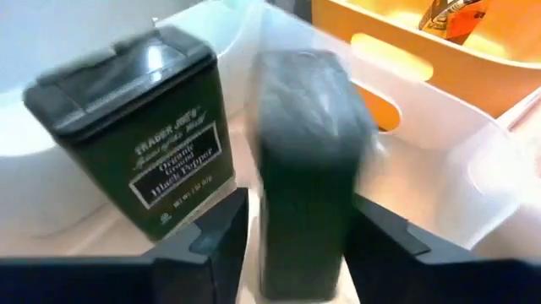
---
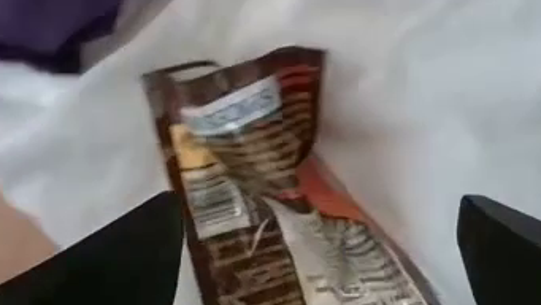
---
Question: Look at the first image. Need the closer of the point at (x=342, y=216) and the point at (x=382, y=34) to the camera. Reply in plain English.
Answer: For the point at (x=342, y=216) versus the point at (x=382, y=34), closer to the camera is the point at (x=342, y=216).

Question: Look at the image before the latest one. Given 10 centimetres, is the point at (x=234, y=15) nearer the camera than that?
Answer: No.

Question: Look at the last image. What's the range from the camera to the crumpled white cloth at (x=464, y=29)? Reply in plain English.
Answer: The camera's distance to the crumpled white cloth at (x=464, y=29) comes out to 17.1 centimetres.

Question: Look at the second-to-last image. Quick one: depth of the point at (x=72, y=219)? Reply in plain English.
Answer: Along the camera's viewing axis, the point at (x=72, y=219) is 15.0 centimetres out.

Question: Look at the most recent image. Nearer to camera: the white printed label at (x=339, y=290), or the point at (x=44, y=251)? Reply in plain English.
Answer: Between the white printed label at (x=339, y=290) and the point at (x=44, y=251), the one that comes first in depth is the white printed label at (x=339, y=290).

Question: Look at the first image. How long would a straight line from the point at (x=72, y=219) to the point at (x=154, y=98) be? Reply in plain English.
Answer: The point at (x=72, y=219) and the point at (x=154, y=98) sit about 10.9 centimetres from each other.

